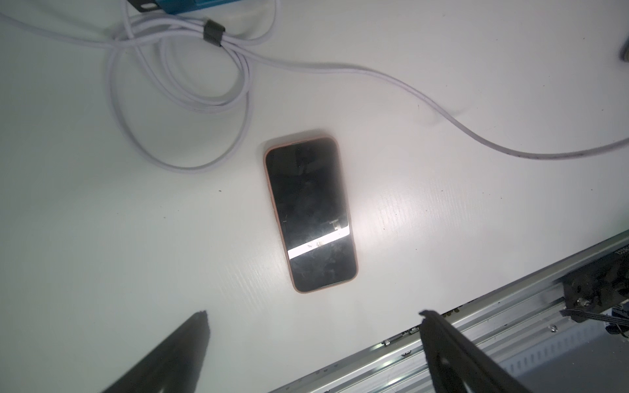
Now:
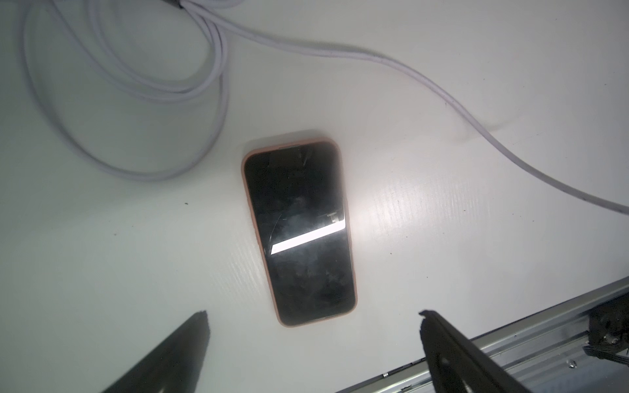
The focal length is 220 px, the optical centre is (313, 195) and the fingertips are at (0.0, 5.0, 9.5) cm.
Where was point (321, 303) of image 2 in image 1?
[328, 271]
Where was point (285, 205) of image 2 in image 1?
[298, 190]
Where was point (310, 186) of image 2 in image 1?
[316, 174]
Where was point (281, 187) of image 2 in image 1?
[294, 175]
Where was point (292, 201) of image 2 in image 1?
[303, 184]
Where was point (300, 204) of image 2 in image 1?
[309, 188]
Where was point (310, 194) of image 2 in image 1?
[316, 180]
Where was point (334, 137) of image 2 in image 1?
[333, 132]
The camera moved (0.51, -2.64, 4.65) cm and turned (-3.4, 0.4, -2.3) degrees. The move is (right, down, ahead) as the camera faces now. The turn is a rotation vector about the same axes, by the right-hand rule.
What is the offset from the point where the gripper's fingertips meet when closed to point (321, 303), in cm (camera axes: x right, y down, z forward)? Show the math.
Same point in image 1: (328, 271)
Lens distortion: small
With the camera's turn undone = (328, 271) rotated by (3.4, -0.4, 2.3) degrees = (323, 257)
Parallax in y = 257 - 303 = -46 px
Pixels from centre = 257 - 195 = 62 px
Depth = (focal length · move down - pixels from centre · move ahead) / parallax = (220 · (-2.64) - 62 · 4.65) / (-46) = (-580.8 - 288.3) / (-46) = -869.1 / (-46) = 18.9 cm
Right of the camera ≈ 0.6 cm
Down from the camera ≈ 8.7 cm
From the fingertips = (right, down, depth) - fingertips = (0.6, 8.7, 18.9) - (0.0, 5.0, 9.5) = (0.6, 3.7, 9.4) cm
If I closed now, would that point be between the fingertips? no
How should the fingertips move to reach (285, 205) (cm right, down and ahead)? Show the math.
Same point in image 1: (298, 190)
Lens distortion: small
With the camera's turn undone = (298, 190) rotated by (3.4, -0.4, 2.3) degrees = (297, 176)
Parallax in y = 176 - 205 = -29 px
Pixels from centre = 176 - 195 = -19 px
Depth = (focal length · move down - pixels from centre · move ahead) / parallax = (220 · (-2.64) - (-19) · 4.65) / (-29) = (-580.8 - (-88.35)) / (-29) = -492.45 / (-29) = 17.0 cm
Right of the camera = (x - centre x) · depth / focal length = (285 - 313) · 17.0 / 220 = -2.2 cm
Down from the camera = (y - centre y) · depth / focal length = (205 - 195) · 17.0 / 220 = 0.8 cm
From the fingertips = (right, down, depth) - fingertips = (-2.2, 0.8, 17.0) - (0.0, 5.0, 9.5) = (-2.2, -4.2, 7.5) cm
If I closed now, would that point be between the fingertips? no
